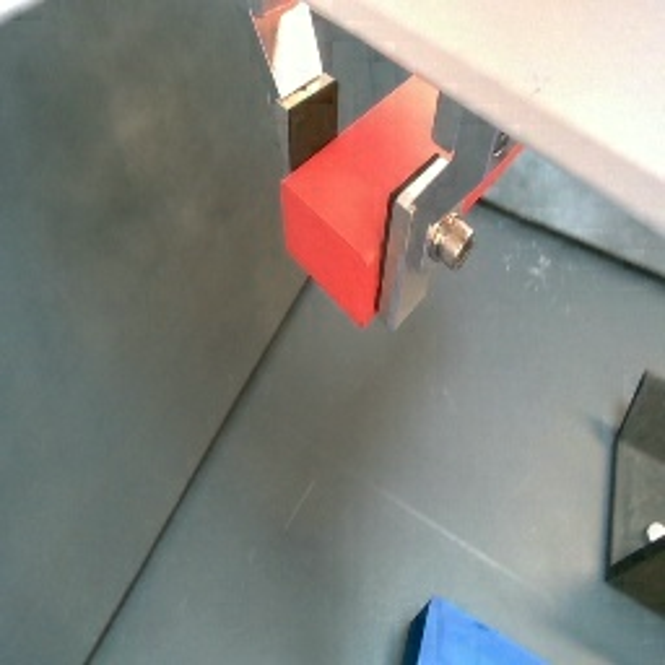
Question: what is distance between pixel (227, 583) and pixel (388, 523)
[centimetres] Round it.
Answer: 10

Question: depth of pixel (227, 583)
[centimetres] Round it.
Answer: 24

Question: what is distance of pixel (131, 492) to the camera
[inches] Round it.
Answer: 9

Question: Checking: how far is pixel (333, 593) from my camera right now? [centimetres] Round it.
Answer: 24

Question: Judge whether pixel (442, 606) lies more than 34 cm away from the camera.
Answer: no

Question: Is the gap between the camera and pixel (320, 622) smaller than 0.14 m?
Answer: no

